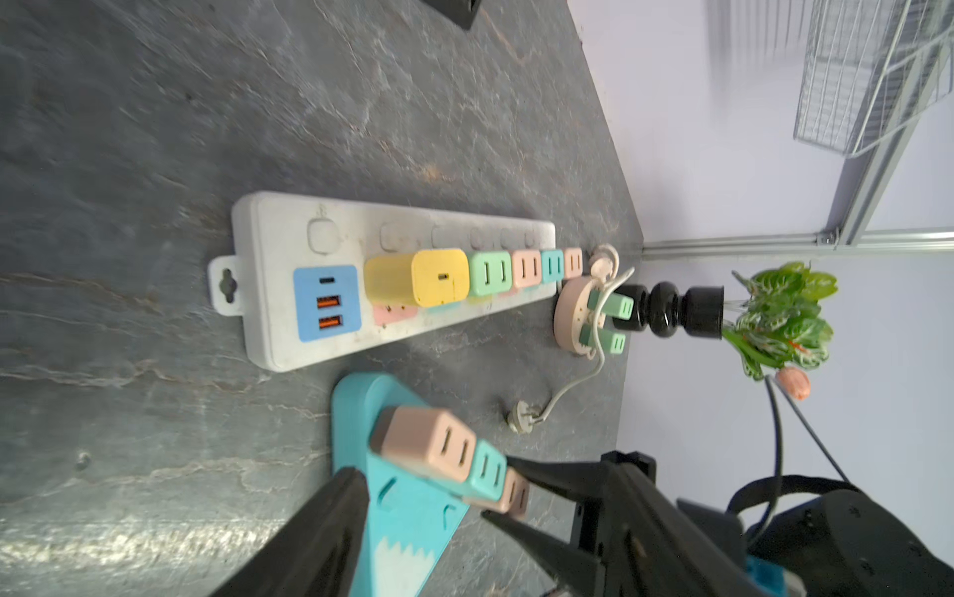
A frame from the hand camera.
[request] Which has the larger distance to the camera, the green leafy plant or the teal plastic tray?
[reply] the green leafy plant
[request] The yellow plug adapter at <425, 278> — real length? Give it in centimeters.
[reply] 5.8 cm
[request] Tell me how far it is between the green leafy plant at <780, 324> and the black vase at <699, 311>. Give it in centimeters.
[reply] 10.6 cm
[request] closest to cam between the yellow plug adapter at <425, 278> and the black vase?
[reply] the yellow plug adapter
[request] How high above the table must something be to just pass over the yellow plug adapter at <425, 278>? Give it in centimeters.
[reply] 7.2 cm
